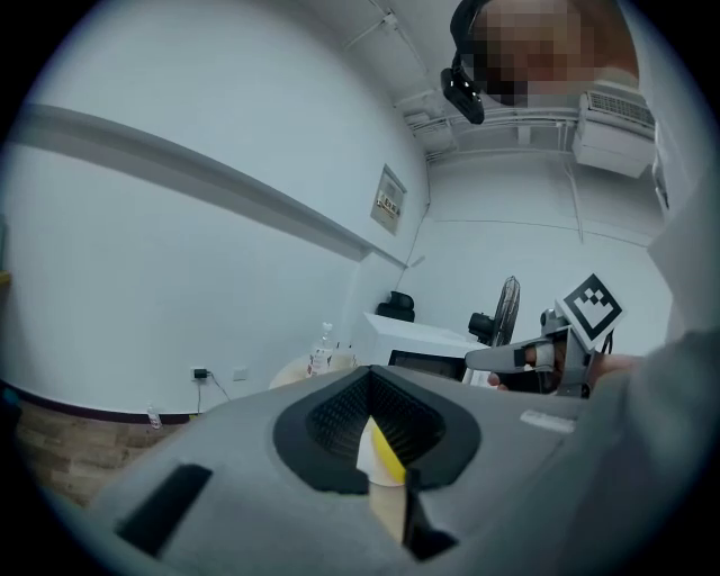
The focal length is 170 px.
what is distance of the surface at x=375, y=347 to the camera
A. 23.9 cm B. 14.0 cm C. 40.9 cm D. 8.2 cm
C. 40.9 cm

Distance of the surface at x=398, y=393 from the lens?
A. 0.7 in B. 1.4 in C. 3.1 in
C. 3.1 in

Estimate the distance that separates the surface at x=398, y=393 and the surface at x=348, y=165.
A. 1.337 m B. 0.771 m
A. 1.337 m

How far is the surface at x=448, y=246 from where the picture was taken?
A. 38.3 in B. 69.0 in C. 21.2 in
B. 69.0 in

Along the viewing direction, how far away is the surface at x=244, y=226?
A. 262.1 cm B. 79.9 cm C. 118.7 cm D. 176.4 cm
B. 79.9 cm

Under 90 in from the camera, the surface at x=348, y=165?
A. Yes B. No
A. Yes

